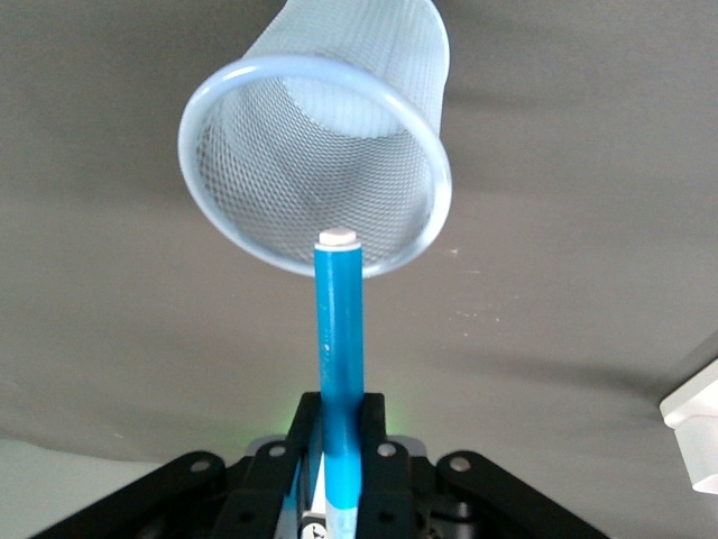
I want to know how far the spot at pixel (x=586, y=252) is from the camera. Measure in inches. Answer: 11.0 inches
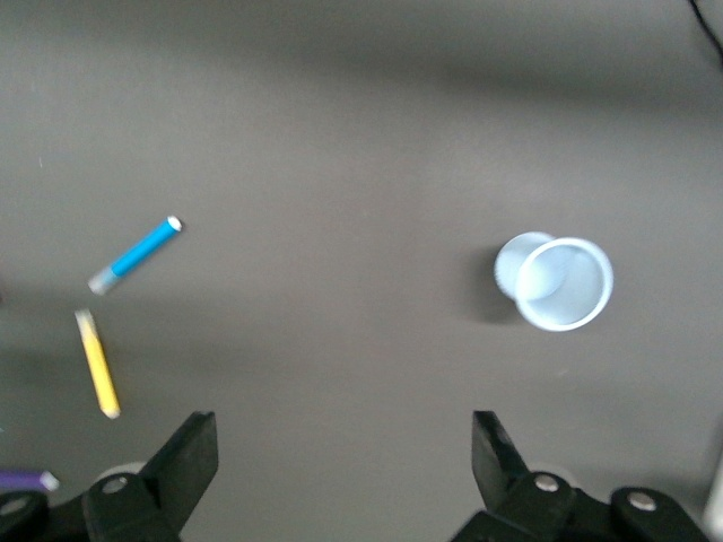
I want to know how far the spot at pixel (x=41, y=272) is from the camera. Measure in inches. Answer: 20.4 inches
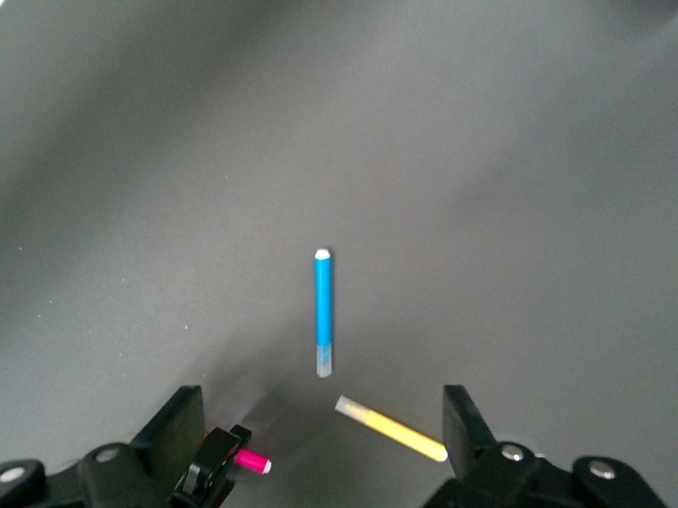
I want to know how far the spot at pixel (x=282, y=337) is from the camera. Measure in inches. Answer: 17.0 inches
